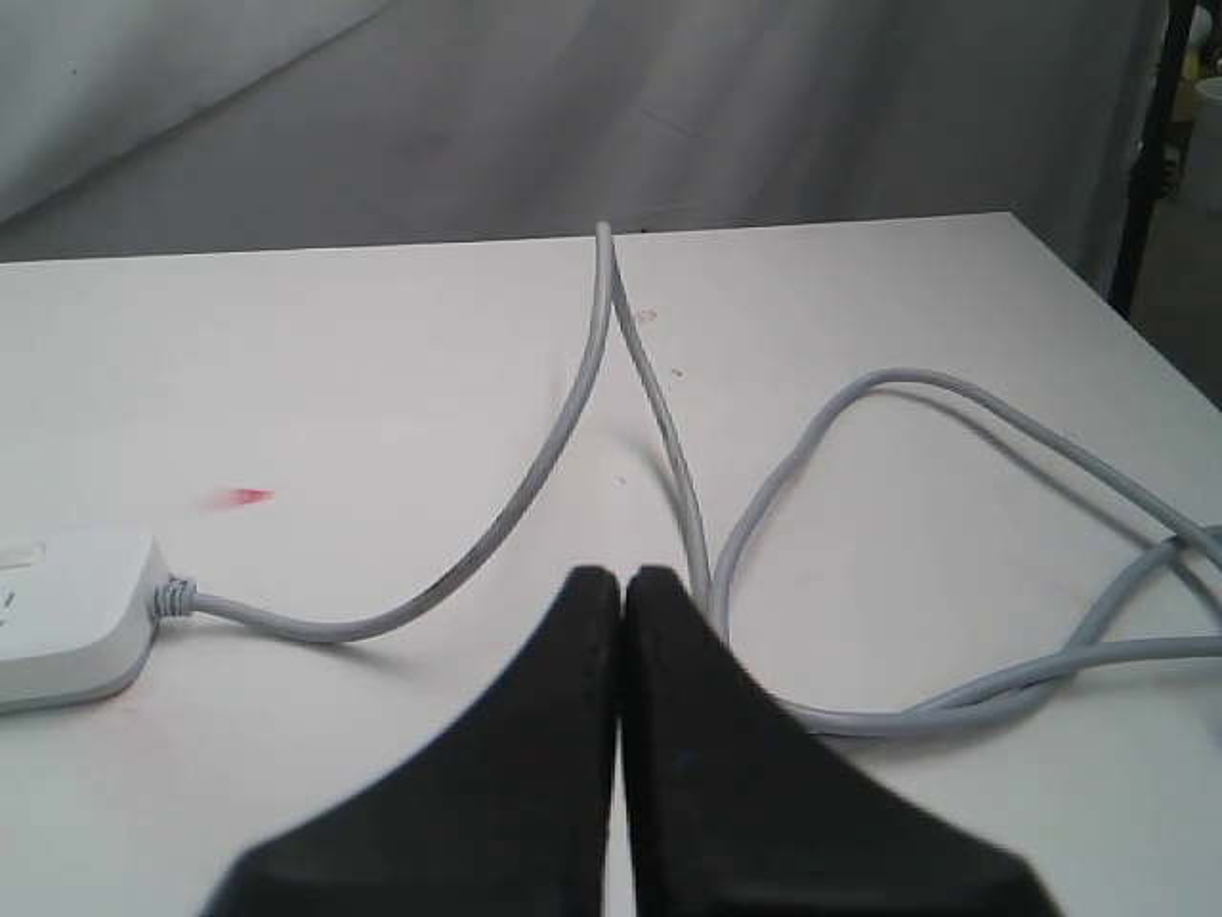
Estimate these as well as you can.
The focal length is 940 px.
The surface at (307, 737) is 0.0 cm above the tabletop.
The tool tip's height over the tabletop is 17.4 cm.
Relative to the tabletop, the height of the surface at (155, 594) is 2.0 cm.
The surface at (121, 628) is 2.8 cm above the tabletop.
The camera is 26.9 cm above the tabletop.
